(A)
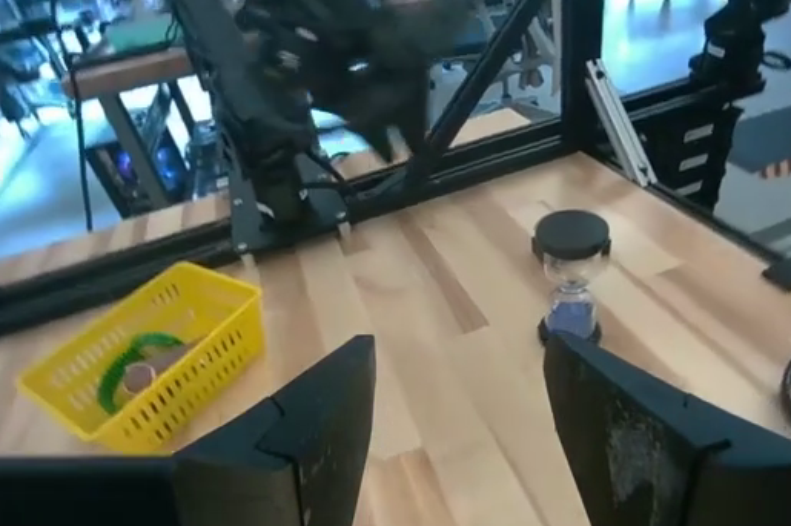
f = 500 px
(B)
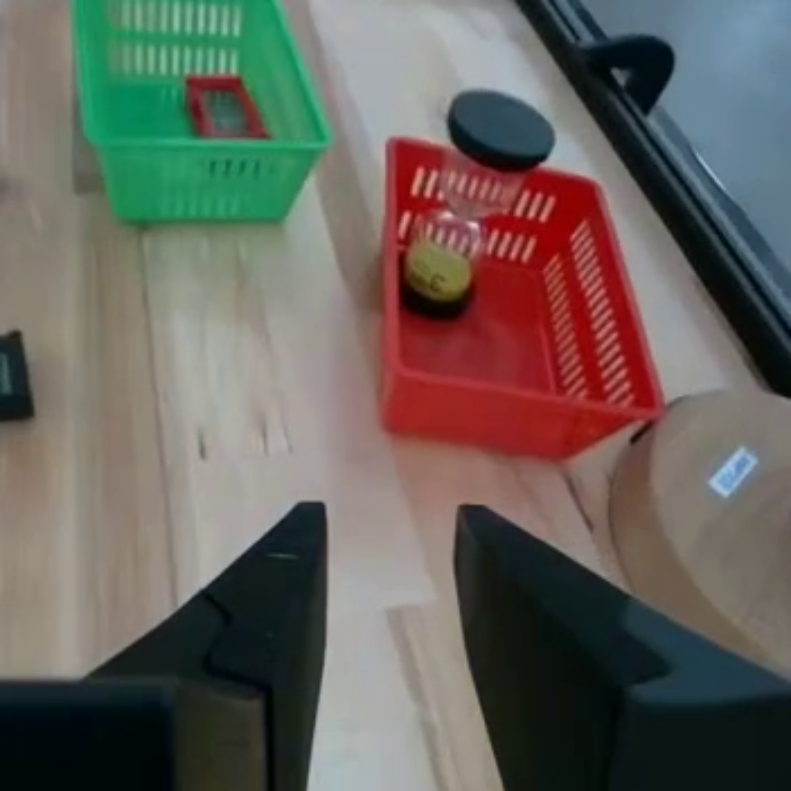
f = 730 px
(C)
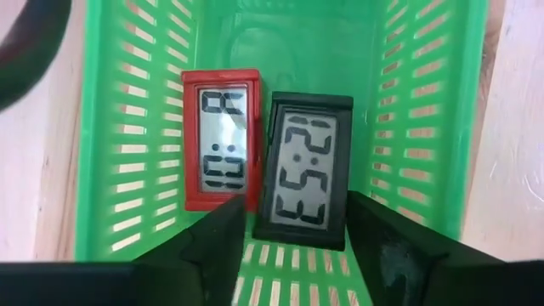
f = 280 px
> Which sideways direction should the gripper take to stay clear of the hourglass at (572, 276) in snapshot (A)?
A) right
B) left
B
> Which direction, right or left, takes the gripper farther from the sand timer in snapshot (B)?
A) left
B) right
A
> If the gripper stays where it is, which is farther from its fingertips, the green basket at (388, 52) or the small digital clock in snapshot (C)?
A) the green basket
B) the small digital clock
A
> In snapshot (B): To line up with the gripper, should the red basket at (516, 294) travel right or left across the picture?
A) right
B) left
B
